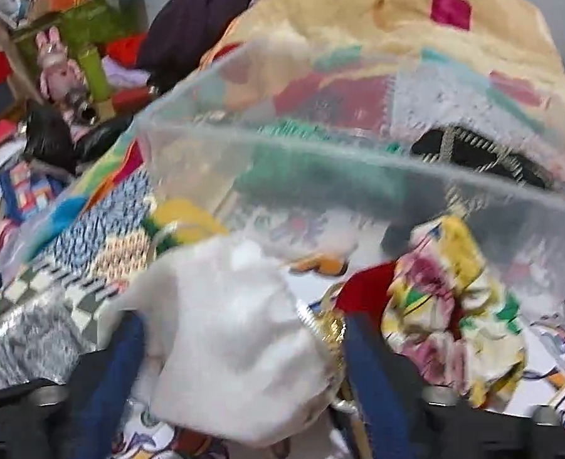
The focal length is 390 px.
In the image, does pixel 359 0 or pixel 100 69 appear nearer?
pixel 359 0

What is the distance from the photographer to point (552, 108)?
469mm

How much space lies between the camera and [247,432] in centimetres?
10.2

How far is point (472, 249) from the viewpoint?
15.8 cm

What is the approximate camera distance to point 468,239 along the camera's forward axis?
15.8 cm

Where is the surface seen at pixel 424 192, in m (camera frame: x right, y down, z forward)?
(0.063, -0.016, 0.164)

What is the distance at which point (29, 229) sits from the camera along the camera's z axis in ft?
1.63

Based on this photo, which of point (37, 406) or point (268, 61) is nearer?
point (37, 406)

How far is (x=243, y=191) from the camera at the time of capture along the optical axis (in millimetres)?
206

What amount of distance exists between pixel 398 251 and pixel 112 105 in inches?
36.63

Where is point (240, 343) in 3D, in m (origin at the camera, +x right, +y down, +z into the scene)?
(-0.011, 0.031, 0.103)

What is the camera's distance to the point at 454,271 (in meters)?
0.15

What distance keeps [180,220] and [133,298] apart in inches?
3.58

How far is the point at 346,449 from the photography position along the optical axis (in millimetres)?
139

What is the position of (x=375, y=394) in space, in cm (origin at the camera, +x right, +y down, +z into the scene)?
(2.3, 3.9, 8.6)

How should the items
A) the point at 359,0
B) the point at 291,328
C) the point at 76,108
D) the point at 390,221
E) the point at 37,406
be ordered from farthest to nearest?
the point at 76,108, the point at 359,0, the point at 390,221, the point at 291,328, the point at 37,406

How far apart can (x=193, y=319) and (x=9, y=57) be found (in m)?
1.93

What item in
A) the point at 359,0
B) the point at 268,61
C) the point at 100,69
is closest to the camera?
the point at 268,61

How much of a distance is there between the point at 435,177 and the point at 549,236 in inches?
2.61

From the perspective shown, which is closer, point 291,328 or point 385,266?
point 291,328

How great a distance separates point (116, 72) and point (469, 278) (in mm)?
1163

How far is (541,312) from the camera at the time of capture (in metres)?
0.18

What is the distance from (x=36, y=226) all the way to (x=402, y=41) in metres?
0.65
